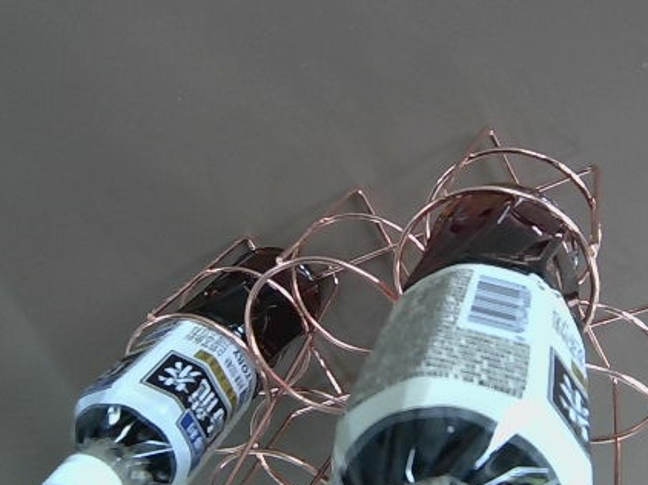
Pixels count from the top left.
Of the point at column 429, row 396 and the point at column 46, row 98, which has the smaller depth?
The point at column 429, row 396 is in front.
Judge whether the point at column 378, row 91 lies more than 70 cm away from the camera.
no
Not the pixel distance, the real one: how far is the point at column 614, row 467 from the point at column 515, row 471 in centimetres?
Roughly 35.9 cm.
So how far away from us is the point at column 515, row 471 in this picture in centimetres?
It's roughly 15.7 cm from the lens.
